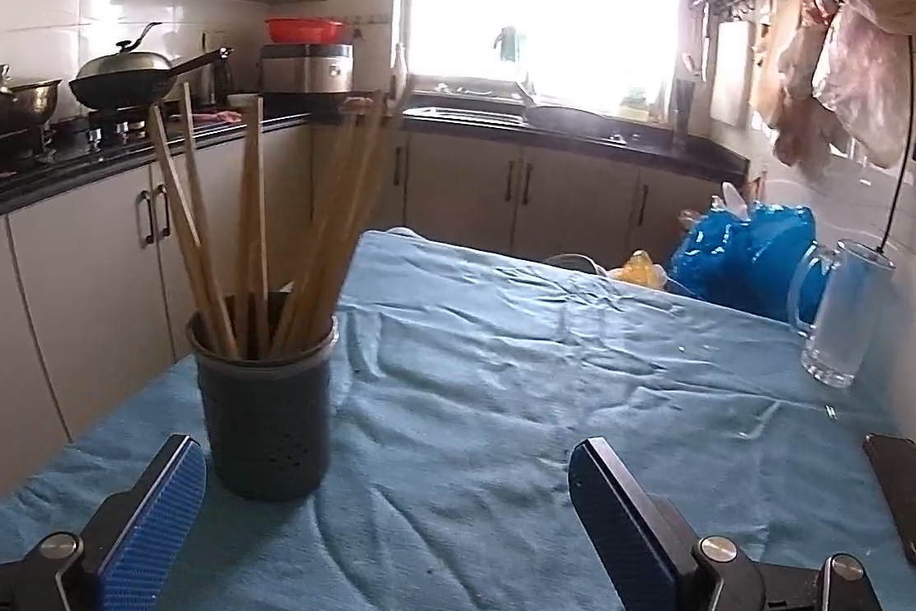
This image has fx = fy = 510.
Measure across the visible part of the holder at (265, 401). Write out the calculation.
Physical size ≈ 7.0 cm
Edge pixels: (203, 410), (330, 410)
Size in the image = 330 − 203 = 127 px
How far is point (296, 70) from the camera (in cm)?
156.8
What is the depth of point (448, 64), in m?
2.046
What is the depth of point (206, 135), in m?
1.191
